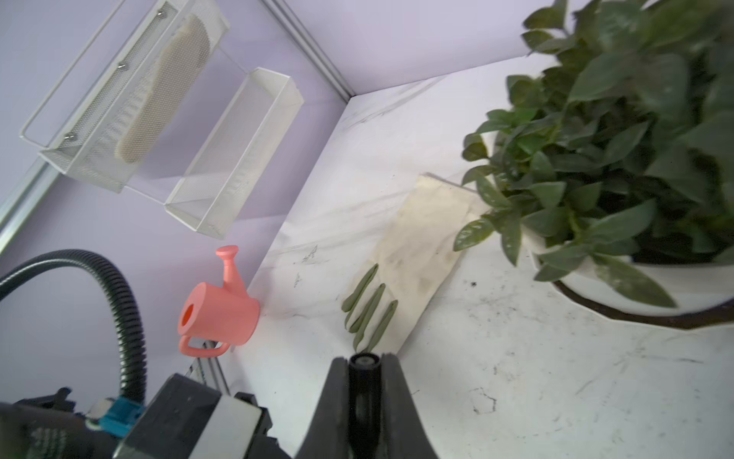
Say which is more distant from the camera: the spot at pixel (373, 65) or the spot at pixel (600, 250).
1: the spot at pixel (373, 65)
2: the spot at pixel (600, 250)
-> 1
What's the depth of the spot at pixel (485, 156) in this frame?
1: 0.34 m
2: 0.74 m
3: 0.15 m
4: 0.07 m
-> 3
Which is at less depth: the spot at pixel (660, 147) or the spot at pixel (456, 99)?
1: the spot at pixel (660, 147)
2: the spot at pixel (456, 99)
-> 1
Give me the range from the camera to the spot at pixel (437, 358).
1: 0.29 m
2: 0.94 m
3: 0.52 m
-> 1
